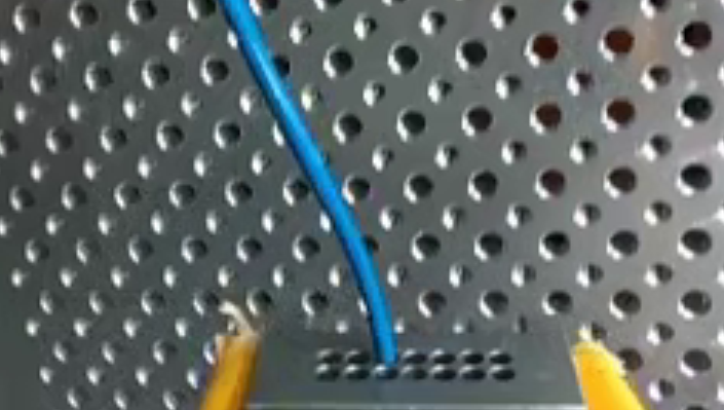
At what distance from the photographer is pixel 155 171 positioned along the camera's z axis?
31.0 cm

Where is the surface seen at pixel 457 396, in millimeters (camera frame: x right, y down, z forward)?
(11, 22, 108)

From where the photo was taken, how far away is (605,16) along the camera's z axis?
252 mm

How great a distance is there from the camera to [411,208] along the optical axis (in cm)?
28.8

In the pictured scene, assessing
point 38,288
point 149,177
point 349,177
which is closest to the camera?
point 349,177

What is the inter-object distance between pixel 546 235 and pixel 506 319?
0.105 ft

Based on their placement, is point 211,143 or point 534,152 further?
point 211,143

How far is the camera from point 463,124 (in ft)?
0.899

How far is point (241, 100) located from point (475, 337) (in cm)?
18.6

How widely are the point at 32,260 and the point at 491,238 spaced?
164 millimetres

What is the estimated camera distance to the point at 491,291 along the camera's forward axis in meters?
0.291

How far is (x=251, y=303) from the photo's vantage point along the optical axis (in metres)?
0.317

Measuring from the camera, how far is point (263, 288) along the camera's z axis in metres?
0.313

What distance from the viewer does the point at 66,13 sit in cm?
29.6

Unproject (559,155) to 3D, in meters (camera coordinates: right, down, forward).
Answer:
(0.058, -0.014, 0.269)

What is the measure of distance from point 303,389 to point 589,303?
190 mm

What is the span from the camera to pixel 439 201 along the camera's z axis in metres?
0.285

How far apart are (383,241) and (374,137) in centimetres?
3.5

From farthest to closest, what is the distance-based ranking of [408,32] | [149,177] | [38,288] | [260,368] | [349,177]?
[38,288] → [149,177] → [349,177] → [408,32] → [260,368]

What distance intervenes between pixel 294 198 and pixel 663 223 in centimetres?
11.5

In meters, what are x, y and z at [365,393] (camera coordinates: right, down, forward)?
(0.000, 0.022, 0.108)

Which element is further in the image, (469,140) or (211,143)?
(211,143)

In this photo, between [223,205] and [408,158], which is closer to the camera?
[408,158]
